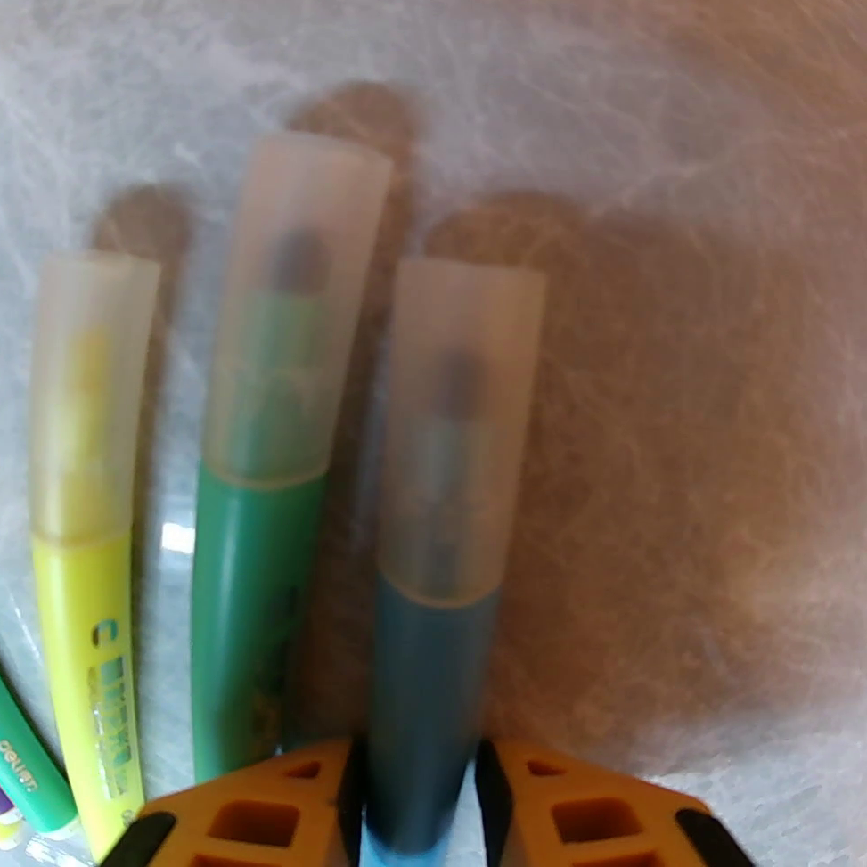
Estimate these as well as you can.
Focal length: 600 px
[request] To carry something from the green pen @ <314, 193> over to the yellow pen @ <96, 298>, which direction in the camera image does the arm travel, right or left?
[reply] Left
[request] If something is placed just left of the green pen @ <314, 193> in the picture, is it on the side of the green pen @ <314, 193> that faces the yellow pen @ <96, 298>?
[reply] Yes
